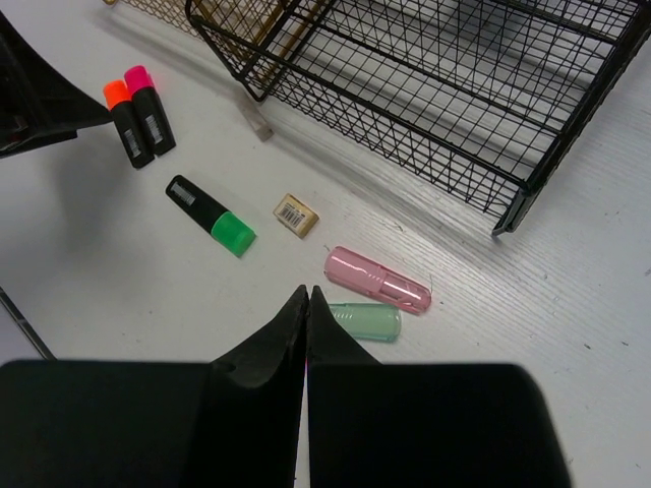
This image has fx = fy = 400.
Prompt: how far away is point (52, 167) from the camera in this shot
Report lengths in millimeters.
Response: Approximately 446 mm

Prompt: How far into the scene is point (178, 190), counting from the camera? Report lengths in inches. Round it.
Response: Approximately 15 in

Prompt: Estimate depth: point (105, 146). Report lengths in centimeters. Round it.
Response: Approximately 43 cm

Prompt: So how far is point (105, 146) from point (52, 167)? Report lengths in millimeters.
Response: Approximately 75 mm

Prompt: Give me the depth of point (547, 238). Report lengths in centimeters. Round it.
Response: Approximately 28 cm

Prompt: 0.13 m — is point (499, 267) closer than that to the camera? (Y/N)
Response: N

